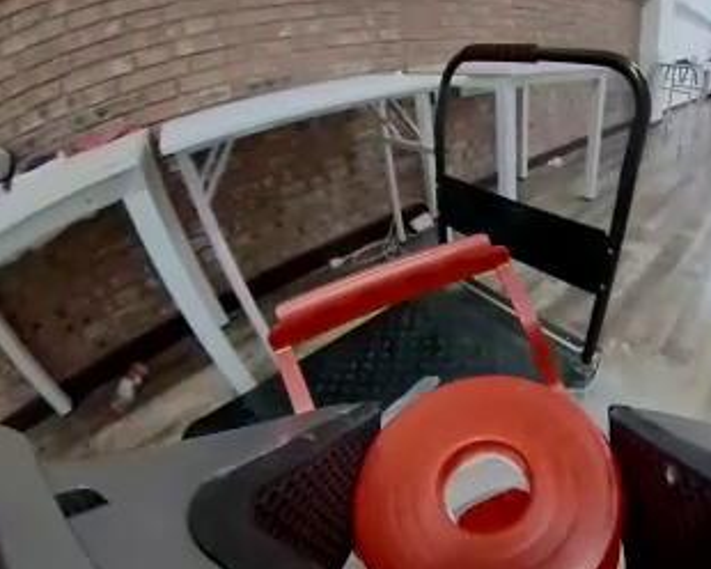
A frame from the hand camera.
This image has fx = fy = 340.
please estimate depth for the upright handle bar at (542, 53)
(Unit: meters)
~0.467 m.
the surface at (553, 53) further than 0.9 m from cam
No.
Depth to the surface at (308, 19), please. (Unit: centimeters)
~111.4 cm.
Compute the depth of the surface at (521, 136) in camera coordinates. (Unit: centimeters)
~175.7 cm.
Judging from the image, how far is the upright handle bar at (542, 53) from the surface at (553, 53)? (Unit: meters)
~0.024 m.
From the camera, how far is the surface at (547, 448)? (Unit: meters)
~0.066 m.
